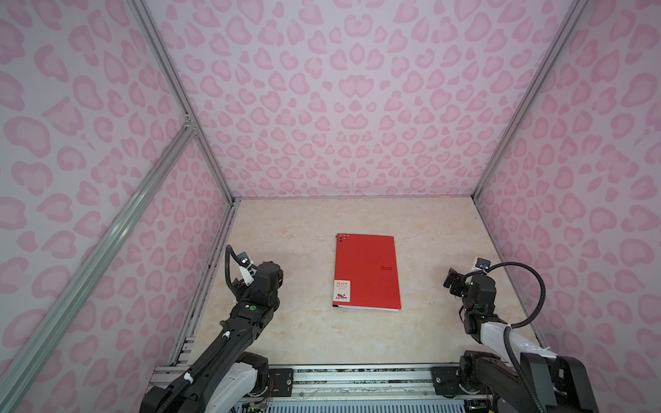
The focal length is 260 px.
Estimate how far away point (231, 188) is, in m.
1.228
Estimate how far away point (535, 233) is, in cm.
91.4
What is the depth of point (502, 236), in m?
1.085
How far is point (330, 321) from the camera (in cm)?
86.7
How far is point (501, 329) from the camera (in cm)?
58.4
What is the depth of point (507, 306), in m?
0.897
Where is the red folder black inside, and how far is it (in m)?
(366, 275), 0.963 m
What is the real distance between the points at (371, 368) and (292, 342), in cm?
26.1
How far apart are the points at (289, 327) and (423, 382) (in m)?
0.442
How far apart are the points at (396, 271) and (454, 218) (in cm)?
40.2
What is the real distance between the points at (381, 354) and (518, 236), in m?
0.692
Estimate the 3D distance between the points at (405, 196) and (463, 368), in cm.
76.6
